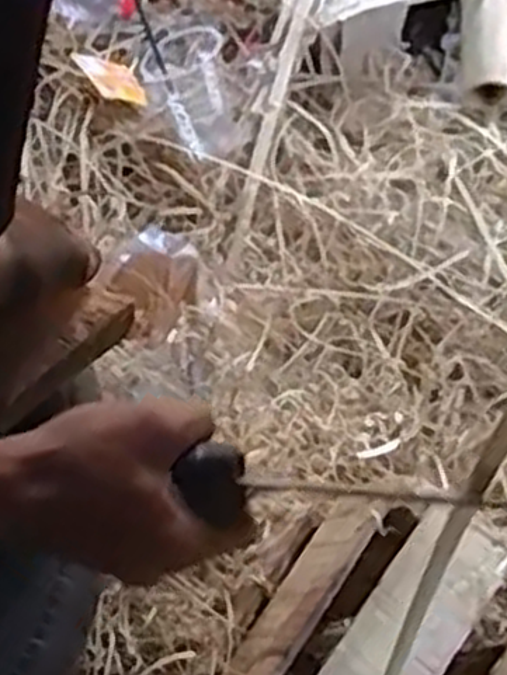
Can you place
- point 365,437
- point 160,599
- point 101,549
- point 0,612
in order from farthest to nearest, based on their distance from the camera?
1. point 365,437
2. point 160,599
3. point 0,612
4. point 101,549

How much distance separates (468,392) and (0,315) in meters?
0.60

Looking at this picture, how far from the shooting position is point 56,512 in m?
0.41

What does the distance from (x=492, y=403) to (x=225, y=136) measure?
1.413 ft

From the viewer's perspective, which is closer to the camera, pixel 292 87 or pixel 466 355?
pixel 466 355

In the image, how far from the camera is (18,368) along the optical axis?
642 millimetres

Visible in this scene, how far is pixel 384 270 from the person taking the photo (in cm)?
116.2

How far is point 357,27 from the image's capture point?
1260mm

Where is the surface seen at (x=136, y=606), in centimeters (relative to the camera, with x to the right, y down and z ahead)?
(-9.9, 23.1, 83.2)

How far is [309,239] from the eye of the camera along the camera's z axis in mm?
1172

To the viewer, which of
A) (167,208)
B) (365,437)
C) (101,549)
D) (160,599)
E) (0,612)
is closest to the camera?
(101,549)

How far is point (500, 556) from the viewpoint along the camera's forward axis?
0.77 m

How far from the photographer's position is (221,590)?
2.751 feet

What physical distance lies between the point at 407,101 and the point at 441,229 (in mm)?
176

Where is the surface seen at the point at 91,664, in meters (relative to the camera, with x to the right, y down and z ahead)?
(-0.136, 0.277, 0.810)

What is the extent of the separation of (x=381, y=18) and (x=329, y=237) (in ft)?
0.92

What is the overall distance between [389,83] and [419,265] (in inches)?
9.75

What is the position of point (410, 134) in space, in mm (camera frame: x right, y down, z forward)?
(178, -230, 1248)

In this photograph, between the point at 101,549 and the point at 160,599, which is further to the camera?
the point at 160,599

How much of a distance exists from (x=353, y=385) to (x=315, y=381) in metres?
0.04

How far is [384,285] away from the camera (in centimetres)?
115.7

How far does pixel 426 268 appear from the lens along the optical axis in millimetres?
1157

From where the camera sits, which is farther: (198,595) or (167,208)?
(167,208)
